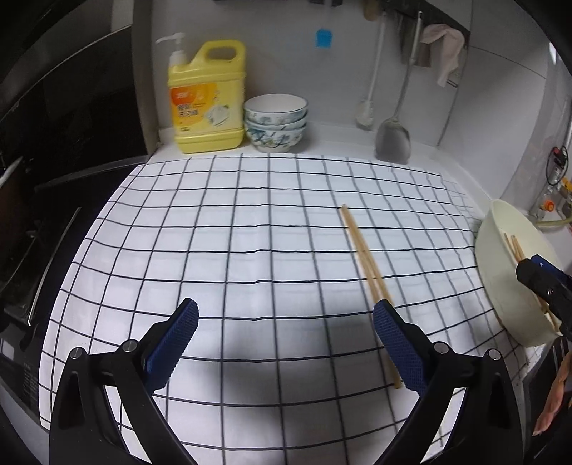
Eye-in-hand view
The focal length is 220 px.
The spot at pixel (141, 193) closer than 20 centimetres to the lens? nope
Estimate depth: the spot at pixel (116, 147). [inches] The depth is 13.0 inches.
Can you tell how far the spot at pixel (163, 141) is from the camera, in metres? The spot at pixel (163, 141) sits about 0.409 metres away.
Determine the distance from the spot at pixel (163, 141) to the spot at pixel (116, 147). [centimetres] 11.5 centimetres
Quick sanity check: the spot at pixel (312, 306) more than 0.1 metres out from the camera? yep
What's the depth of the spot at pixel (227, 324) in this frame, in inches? Roughly 7.0 inches.
